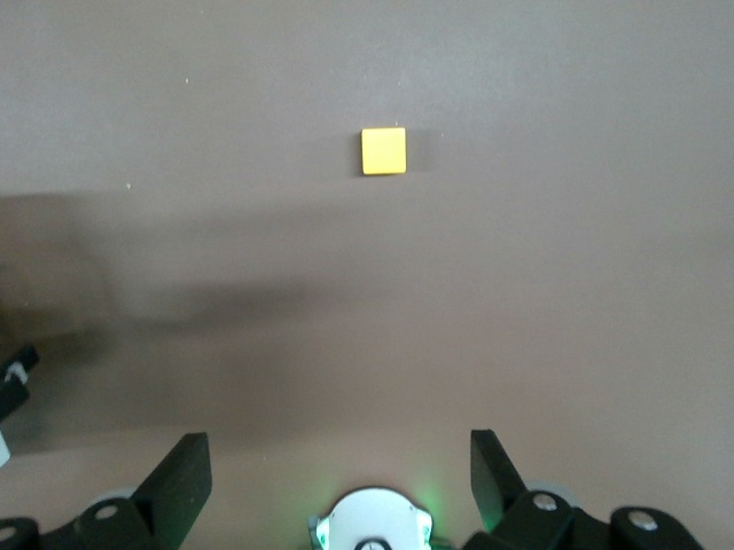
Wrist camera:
Hey, how wide's the block seen at (383, 150) (mm)? Answer: 51 mm
